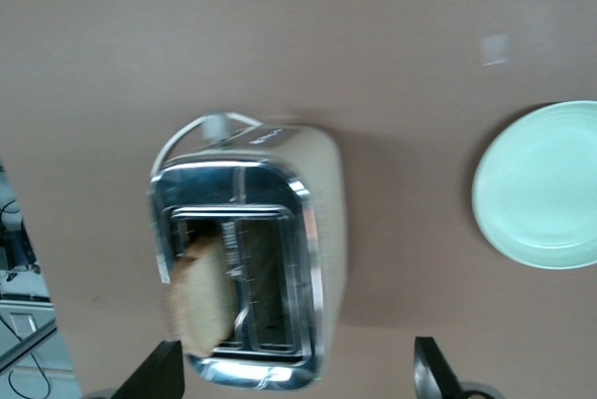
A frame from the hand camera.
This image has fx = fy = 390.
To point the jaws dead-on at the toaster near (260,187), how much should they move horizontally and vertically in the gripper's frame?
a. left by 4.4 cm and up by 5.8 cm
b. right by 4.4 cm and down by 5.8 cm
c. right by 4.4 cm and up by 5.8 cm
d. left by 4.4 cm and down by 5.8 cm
a
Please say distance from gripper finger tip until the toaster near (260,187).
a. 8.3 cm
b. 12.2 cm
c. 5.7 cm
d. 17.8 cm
d
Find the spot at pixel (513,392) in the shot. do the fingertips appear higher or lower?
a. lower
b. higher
b
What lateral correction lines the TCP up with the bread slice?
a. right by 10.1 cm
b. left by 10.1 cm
b
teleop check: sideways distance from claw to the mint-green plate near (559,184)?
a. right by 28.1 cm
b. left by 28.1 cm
a
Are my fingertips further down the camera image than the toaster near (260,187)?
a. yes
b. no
a
